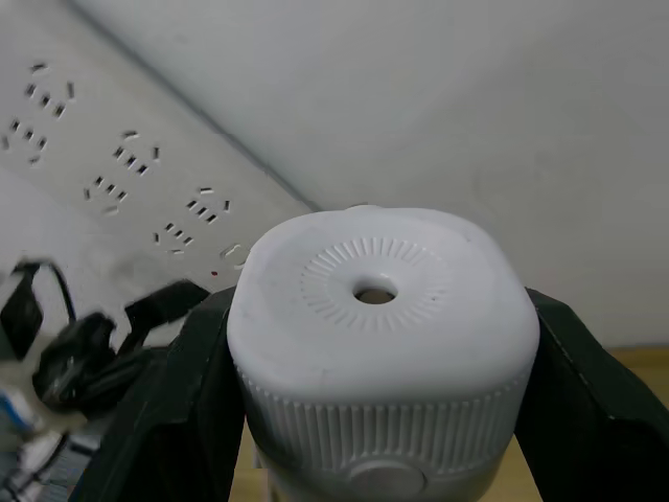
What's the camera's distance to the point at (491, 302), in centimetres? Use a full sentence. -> In camera coordinates, the point at (491, 302) has a depth of 6.9 cm.
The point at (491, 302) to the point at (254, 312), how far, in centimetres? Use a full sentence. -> The direct distance between the point at (491, 302) and the point at (254, 312) works out to 4.0 cm.
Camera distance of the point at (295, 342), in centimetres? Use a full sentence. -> Along the camera's viewing axis, the point at (295, 342) is 6.4 cm out.
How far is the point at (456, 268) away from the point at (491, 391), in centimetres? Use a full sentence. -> The point at (491, 391) lies at a distance from the point at (456, 268) of about 2.5 cm.
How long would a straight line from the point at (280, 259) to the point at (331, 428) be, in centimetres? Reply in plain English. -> Straight-line distance, the point at (280, 259) to the point at (331, 428): 3.4 cm.
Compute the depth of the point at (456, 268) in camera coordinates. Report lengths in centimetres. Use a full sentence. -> The point at (456, 268) lies at roughly 7.8 cm from the camera.
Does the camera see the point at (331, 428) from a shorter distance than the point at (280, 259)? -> yes
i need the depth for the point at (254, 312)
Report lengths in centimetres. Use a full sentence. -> Along the camera's viewing axis, the point at (254, 312) is 7.0 cm out.
